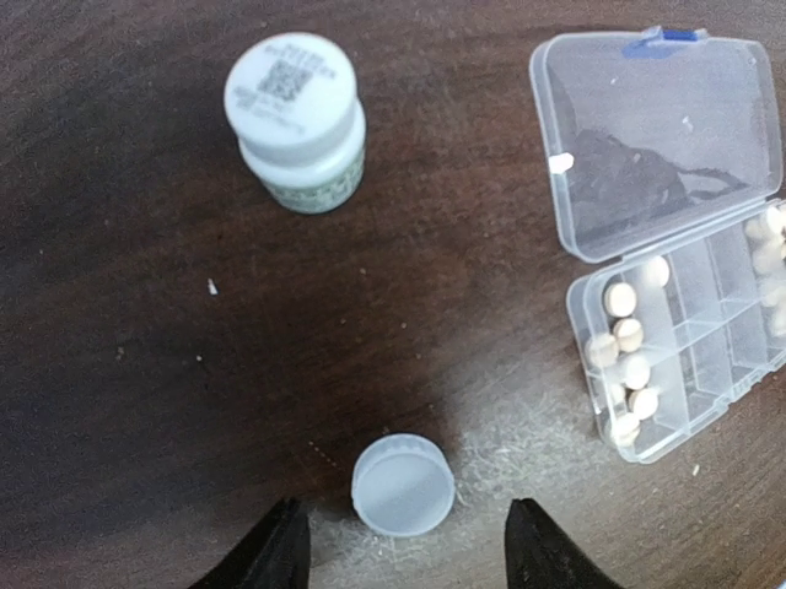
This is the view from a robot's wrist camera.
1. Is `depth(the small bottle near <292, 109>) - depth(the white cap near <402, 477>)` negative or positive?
negative
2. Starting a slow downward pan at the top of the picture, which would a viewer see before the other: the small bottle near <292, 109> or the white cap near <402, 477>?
the small bottle
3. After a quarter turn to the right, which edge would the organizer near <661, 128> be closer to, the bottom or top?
bottom
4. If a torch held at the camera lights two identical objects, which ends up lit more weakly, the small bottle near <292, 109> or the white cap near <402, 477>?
the white cap
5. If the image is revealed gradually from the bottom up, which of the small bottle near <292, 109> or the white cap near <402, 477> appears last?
the small bottle
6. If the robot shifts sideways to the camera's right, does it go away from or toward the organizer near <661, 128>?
toward
